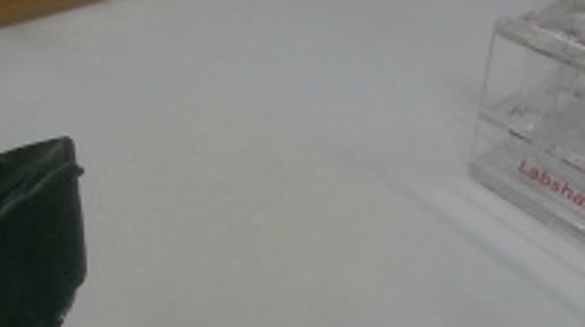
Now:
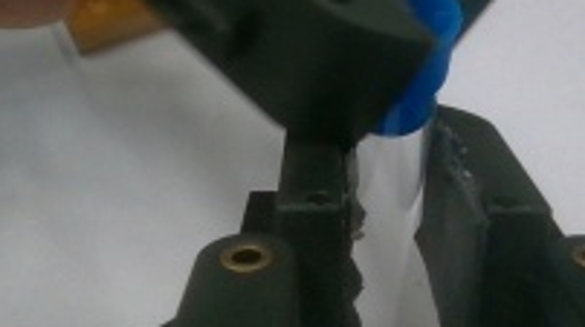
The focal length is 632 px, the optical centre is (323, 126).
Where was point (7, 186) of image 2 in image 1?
out of view
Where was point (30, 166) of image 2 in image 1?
out of view
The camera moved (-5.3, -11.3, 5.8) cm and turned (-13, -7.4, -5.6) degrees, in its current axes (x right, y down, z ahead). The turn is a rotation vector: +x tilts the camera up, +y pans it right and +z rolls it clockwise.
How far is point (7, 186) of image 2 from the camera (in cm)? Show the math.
Same point in image 1: out of view, so can't triangulate
Depth ≈ 25.1 cm
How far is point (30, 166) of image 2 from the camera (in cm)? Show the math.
Same point in image 1: out of view, so can't triangulate
Depth ≈ 25.7 cm
